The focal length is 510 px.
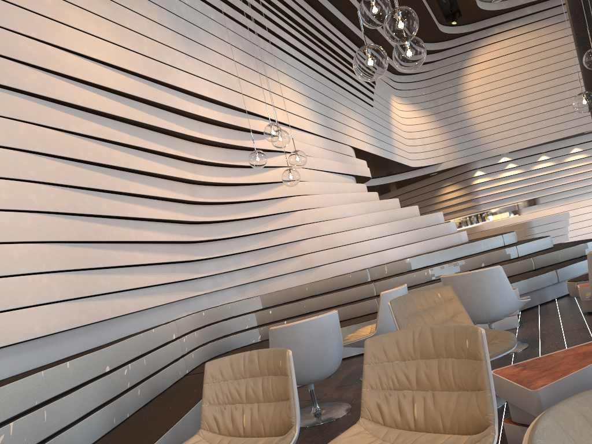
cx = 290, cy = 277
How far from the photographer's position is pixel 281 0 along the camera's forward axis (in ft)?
23.8

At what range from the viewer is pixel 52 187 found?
10.3ft

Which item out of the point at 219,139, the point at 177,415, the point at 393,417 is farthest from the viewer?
the point at 219,139

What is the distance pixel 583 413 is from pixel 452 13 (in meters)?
12.8

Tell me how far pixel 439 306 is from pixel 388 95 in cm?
941

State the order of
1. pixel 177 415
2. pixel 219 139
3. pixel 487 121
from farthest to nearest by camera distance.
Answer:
pixel 487 121
pixel 219 139
pixel 177 415

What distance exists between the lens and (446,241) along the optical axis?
23.7 ft

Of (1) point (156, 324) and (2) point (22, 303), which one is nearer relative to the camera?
(2) point (22, 303)

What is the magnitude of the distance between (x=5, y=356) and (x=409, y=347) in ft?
6.98

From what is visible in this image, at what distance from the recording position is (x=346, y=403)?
400 centimetres

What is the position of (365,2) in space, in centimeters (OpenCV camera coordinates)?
(38, -139, 258)

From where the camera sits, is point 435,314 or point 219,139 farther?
point 219,139

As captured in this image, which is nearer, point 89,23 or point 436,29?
point 89,23

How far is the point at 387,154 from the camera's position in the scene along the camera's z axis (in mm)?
10605

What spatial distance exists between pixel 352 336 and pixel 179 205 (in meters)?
2.04

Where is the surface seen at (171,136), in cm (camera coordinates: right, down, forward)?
(-106, -126, 455)

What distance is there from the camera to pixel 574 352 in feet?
8.67

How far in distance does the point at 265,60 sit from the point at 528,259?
4.15 m

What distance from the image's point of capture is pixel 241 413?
259 centimetres

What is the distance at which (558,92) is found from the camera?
12.4 meters

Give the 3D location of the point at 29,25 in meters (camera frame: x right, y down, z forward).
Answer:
(-1.60, -1.55, 3.13)

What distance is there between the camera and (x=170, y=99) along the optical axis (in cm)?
435

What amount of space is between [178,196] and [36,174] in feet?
5.58
